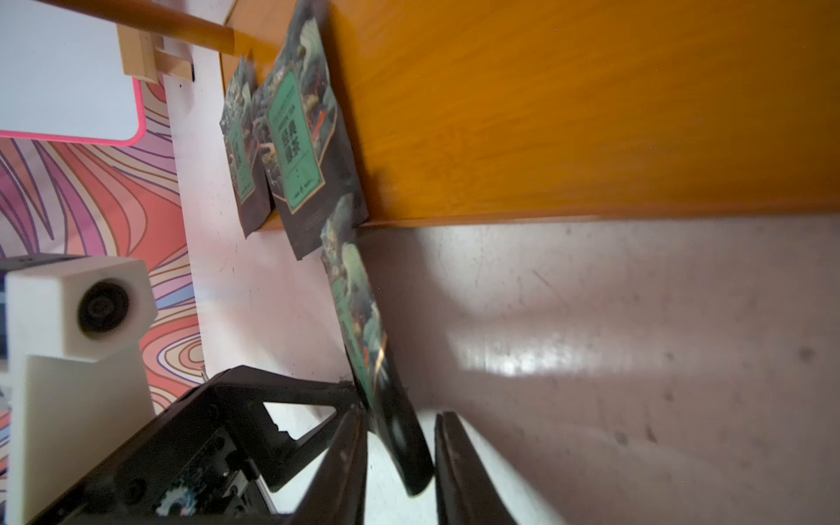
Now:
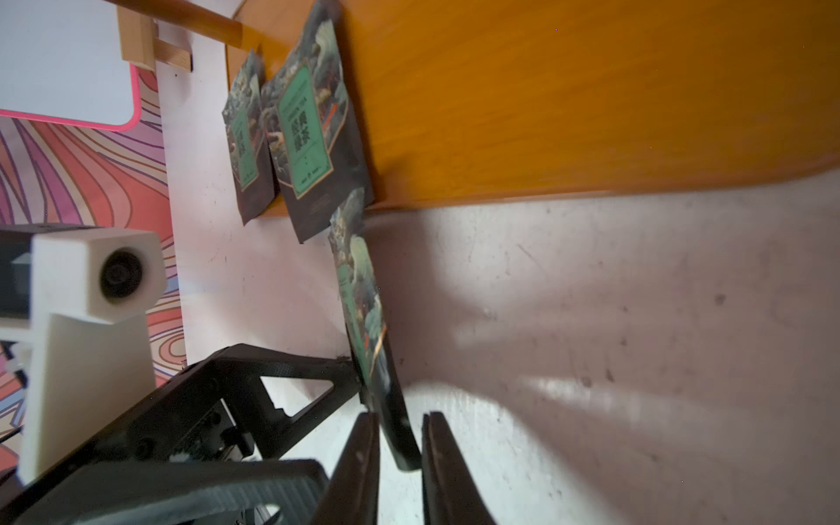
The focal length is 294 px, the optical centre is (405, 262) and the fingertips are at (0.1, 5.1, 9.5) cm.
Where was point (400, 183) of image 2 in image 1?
[395, 198]
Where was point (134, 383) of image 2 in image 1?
[125, 420]
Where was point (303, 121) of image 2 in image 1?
[293, 131]
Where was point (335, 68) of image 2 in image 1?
[322, 71]
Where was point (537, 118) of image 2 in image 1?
[550, 123]
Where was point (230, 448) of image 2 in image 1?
[235, 474]
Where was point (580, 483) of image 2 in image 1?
out of view
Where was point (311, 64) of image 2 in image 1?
[297, 68]
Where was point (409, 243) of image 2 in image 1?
[408, 263]
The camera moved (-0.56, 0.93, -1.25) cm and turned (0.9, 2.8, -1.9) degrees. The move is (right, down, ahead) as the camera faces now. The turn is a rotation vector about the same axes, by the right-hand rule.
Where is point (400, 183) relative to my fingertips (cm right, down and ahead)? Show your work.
Same point in image 1: (395, 198)
Lens distortion: small
Corrected for the turn = (395, 198) rotated by (-0.9, -2.8, 1.9) degrees = (383, 202)
Parallax in y = 202 − 183 = 19 px
Pixels from centre = 202 − 262 = -60 px
Depth = (focal length × move down − pixels from centre × move ahead) ÷ parallax = (294 × 0.93 − (-60) × (-1.25)) ÷ 19 = (273.42 − 75) ÷ 19 = 198.42 ÷ 19 = 10.4 cm
Right of the camera ≈ -0.2 cm
Down from the camera ≈ -2.6 cm
From the fingertips = (right, down, depth) − fingertips = (-0.2, -2.6, 10.4) − (0.1, 5.1, 9.5) = (-0.3, -7.7, 0.9) cm
Would the fingertips close on that exact spot? no
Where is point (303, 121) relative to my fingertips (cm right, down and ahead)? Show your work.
Same point in image 1: (293, 131)
Lens distortion: small
Corrected for the turn = (293, 131) rotated by (-0.9, -2.8, 1.9) degrees = (282, 130)
Parallax in x = 282 − 303 = -21 px
Pixels from centre = 282 − 405 = -123 px
Depth = (focal length × move right − pixels from centre × move ahead) ÷ parallax = (294 × (-0.56) − (-123) × (-1.25)) ÷ (-21) = (-164.64 − 153.75) ÷ (-21) = -318.39 ÷ (-21) = 15.2 cm
Right of the camera ≈ -5.3 cm
Down from the camera ≈ -6.8 cm
From the fingertips = (right, down, depth) − fingertips = (-5.3, -6.8, 15.2) − (0.1, 5.1, 9.5) = (-5.4, -11.9, 5.7) cm
Would the fingertips close on that exact spot? no
